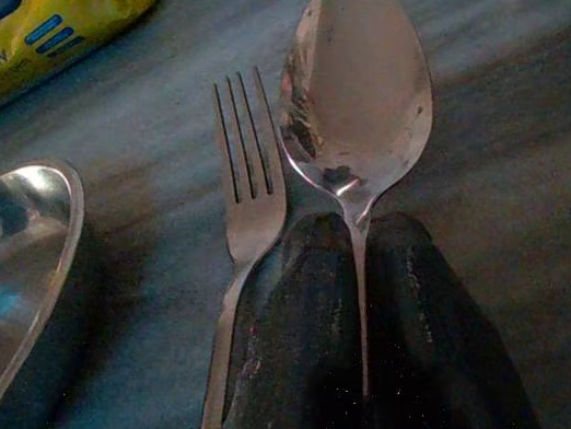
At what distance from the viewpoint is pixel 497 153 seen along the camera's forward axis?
0.11m

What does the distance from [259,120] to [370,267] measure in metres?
0.10

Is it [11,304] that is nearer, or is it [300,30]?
[300,30]

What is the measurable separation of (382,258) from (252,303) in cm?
4.8

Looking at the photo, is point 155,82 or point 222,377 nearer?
point 222,377

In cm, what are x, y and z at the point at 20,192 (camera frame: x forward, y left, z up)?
(18.4, 10.7, 0.9)

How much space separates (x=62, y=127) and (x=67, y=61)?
84 millimetres

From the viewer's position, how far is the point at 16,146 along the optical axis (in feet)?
1.00

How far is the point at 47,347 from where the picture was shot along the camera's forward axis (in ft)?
0.39

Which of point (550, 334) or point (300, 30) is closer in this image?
point (550, 334)

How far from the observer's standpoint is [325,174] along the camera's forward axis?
11.3 centimetres

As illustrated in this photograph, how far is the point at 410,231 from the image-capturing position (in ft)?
0.29

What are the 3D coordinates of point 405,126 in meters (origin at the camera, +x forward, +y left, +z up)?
(0.111, -0.031, 0.023)

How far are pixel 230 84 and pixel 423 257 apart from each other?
5.82 inches

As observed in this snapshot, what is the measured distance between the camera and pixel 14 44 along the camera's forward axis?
0.31 meters

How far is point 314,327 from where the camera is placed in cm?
6.2

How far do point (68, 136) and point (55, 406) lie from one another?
18.4 cm

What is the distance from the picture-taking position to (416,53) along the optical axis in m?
0.11

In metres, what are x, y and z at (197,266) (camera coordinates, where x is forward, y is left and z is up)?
(0.140, 0.027, -0.016)

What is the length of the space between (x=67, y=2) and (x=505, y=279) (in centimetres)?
31.5

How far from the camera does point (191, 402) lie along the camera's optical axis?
0.365 feet

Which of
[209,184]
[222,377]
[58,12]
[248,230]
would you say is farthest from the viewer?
[58,12]

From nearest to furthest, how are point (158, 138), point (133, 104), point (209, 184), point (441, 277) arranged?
point (441, 277), point (209, 184), point (158, 138), point (133, 104)
